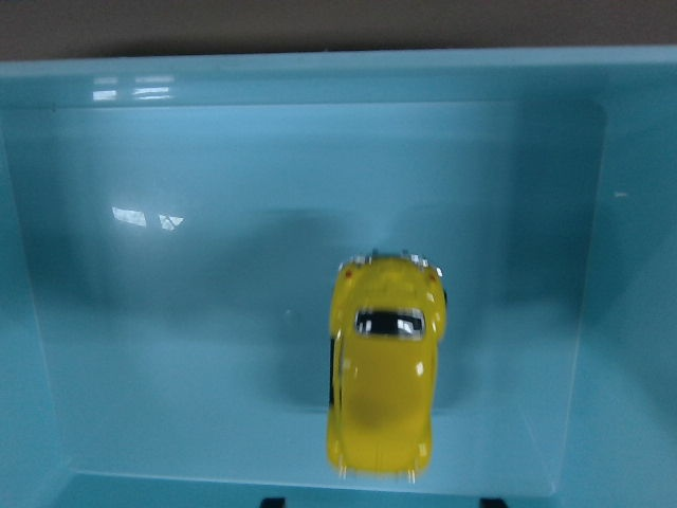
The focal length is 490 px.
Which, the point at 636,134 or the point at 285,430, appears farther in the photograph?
the point at 285,430

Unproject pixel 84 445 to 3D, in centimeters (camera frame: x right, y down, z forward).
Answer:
(-15.8, 12.0, 30.2)

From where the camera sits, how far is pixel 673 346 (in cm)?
18.7

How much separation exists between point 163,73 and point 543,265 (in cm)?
19.5

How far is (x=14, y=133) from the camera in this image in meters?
0.255

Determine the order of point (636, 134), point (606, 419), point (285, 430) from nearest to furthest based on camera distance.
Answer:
point (636, 134), point (606, 419), point (285, 430)

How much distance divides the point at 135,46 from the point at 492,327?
0.231m

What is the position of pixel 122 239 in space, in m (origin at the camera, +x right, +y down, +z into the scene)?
(-0.117, -0.007, 0.264)

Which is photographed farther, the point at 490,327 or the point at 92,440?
the point at 92,440

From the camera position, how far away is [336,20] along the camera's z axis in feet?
0.747

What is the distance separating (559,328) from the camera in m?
0.256

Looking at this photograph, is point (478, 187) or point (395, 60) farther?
point (478, 187)

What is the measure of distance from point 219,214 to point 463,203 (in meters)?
0.125

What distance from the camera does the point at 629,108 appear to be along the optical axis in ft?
0.701

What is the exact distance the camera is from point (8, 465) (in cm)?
26.7

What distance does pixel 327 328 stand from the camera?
0.267 metres

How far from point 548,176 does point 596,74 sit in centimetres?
8.4

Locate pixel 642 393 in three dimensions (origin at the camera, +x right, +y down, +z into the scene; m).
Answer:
(0.129, 0.060, 0.206)

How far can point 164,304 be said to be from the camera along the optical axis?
272 millimetres

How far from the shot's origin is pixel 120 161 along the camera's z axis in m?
0.253

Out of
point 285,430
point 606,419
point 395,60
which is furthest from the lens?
point 285,430

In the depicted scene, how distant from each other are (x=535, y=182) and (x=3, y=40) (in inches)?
10.82

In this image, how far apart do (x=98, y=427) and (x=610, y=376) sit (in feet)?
0.944
